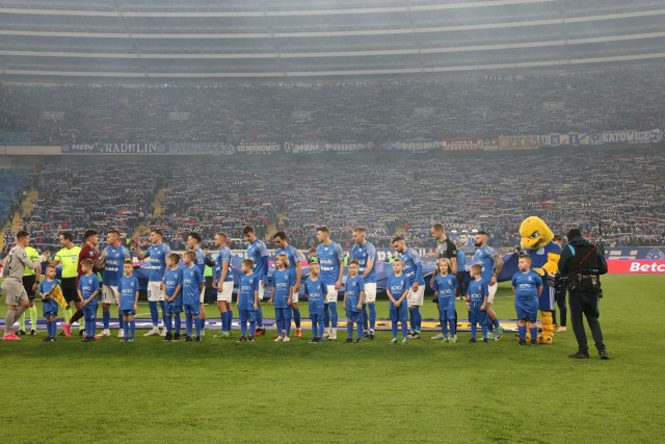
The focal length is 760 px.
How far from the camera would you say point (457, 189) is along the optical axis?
154ft

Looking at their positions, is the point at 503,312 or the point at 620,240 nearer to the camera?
the point at 503,312

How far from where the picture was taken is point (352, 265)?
13766mm

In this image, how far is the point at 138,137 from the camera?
50.5 m

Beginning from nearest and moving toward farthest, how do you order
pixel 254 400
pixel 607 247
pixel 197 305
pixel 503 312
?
1. pixel 254 400
2. pixel 197 305
3. pixel 503 312
4. pixel 607 247

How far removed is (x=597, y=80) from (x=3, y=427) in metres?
52.5

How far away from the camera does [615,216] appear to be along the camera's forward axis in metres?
41.6

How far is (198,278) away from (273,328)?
258 centimetres

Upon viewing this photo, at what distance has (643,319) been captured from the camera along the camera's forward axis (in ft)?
55.3

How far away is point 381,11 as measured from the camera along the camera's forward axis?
51.9 metres

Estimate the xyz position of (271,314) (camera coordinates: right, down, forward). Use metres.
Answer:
(-1.57, 2.39, 19.69)

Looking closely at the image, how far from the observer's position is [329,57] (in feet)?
184

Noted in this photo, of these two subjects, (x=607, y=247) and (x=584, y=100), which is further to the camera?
(x=584, y=100)

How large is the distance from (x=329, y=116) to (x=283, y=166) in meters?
5.53

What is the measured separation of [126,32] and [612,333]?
1832 inches

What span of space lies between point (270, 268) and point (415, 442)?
18.3 meters

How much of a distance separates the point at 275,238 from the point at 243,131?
38.9m

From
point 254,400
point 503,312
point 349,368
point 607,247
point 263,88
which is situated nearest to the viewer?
point 254,400

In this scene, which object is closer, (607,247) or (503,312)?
(503,312)

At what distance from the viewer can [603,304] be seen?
822 inches

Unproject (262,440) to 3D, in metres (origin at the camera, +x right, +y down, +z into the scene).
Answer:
(-0.64, 1.99, 6.94)

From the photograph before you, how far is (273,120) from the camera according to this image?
53500 millimetres

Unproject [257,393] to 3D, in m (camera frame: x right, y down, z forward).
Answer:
(-0.90, 2.06, 9.13)
